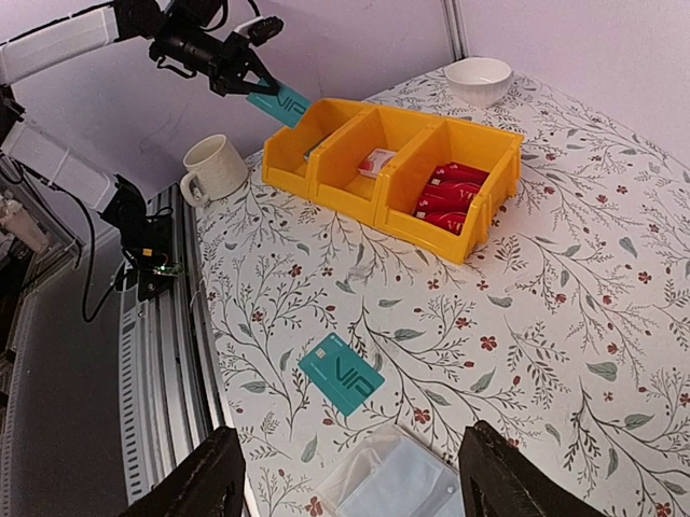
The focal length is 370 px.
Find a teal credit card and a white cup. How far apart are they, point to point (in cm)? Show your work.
Teal credit card: pixel (339, 372), depth ~ 36.6 cm
White cup: pixel (217, 169), depth ~ 59.6 cm
Gap in the image plane ~ 34.5 cm
Depth gap = 59.6 - 36.6 = 23.0 cm
Straight-line distance = sqrt(gap in the image plane**2 + depth gap**2) = sqrt(34.5**2 + 23.0**2) = 41.5 cm
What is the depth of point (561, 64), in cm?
52.1
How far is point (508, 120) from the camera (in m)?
0.545
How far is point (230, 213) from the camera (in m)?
0.601
